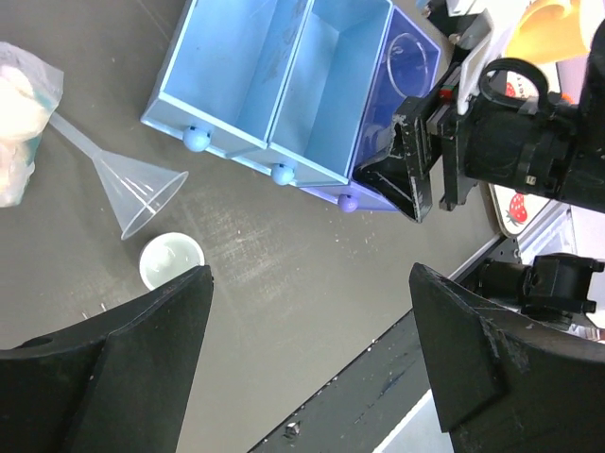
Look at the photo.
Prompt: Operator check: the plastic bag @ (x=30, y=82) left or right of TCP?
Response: Left.

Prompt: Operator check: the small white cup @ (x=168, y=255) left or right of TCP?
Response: Left.

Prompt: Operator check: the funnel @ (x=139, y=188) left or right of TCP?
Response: Left.

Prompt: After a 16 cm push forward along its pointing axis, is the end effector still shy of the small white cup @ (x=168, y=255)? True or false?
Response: False.

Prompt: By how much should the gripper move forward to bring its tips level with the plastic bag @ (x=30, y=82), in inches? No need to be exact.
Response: 4 in.

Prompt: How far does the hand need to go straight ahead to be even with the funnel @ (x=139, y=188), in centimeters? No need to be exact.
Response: 10 cm.

